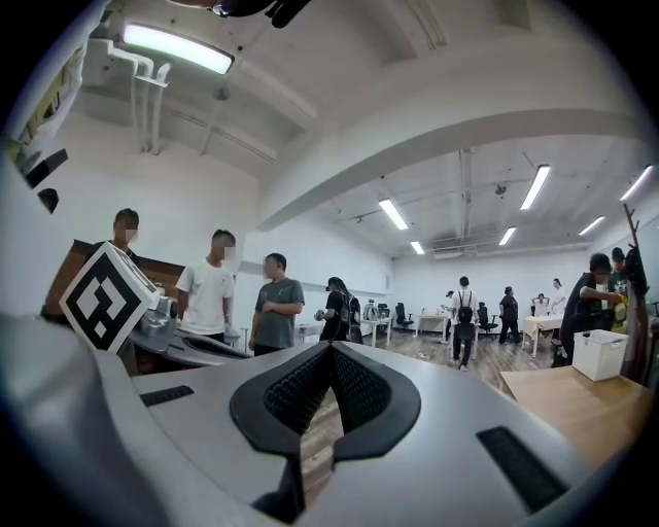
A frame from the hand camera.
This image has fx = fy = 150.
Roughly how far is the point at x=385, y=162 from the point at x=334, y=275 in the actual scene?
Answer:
2.74 m
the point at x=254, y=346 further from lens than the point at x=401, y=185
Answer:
no
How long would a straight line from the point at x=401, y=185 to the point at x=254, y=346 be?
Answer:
3.44 m
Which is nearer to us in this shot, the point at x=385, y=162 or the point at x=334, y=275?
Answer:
the point at x=385, y=162
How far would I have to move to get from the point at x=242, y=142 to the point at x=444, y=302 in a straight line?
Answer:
6.92 m
